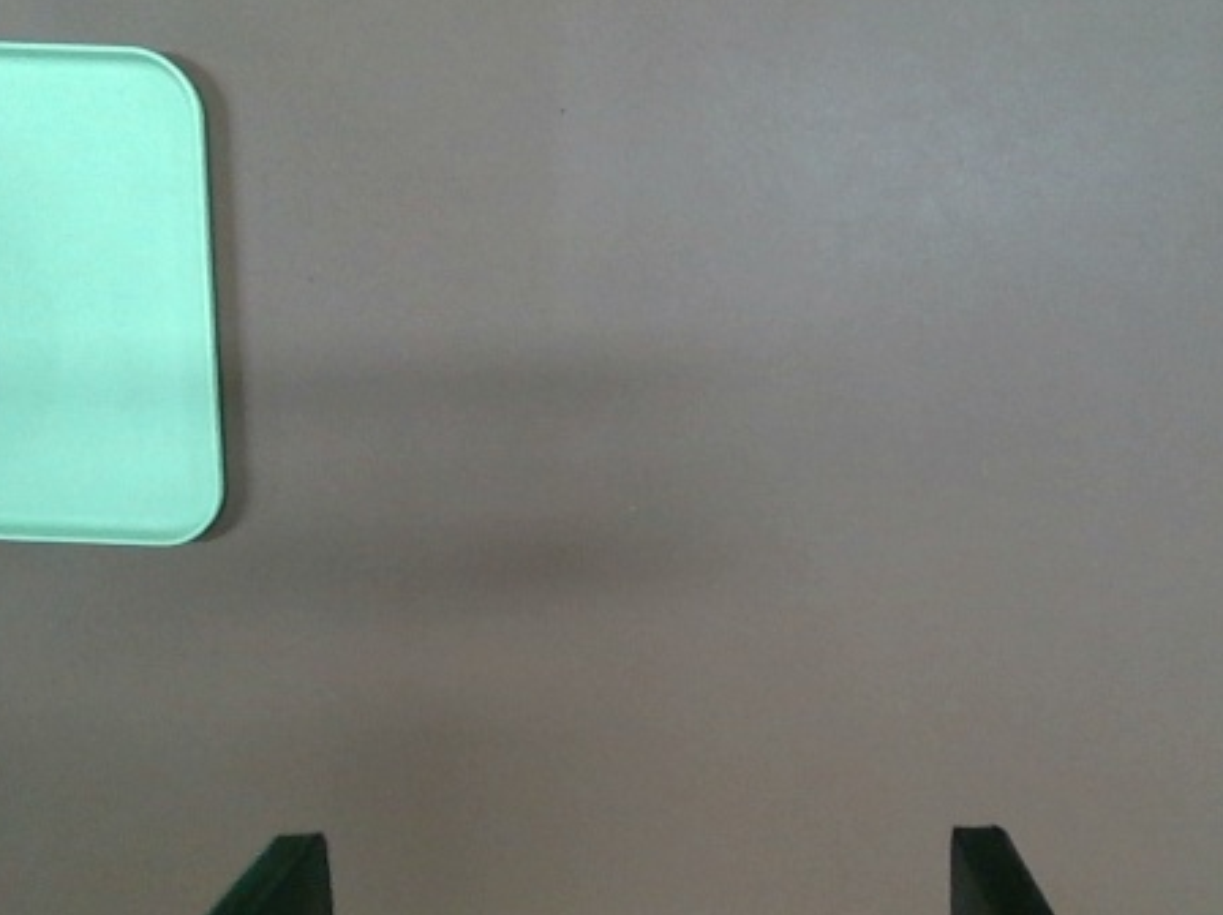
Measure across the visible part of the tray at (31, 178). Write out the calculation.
True span ≈ 26.8 cm
Edge pixels: (28, 44), (28, 537)
Span in pixels = 537 - 44 = 493 px
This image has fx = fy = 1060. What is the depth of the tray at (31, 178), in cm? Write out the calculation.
Depth = focal length × true span / span in pixels = 1060 × 26.8 / 493 = 57.6 cm
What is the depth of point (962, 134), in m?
0.544
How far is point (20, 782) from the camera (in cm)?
63.2
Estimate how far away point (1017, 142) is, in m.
0.544
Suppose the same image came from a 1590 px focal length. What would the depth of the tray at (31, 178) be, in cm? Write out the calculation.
Depth = focal length × true span / span in pixels = 1590 × 26.8 / 493 = 86.4 cm
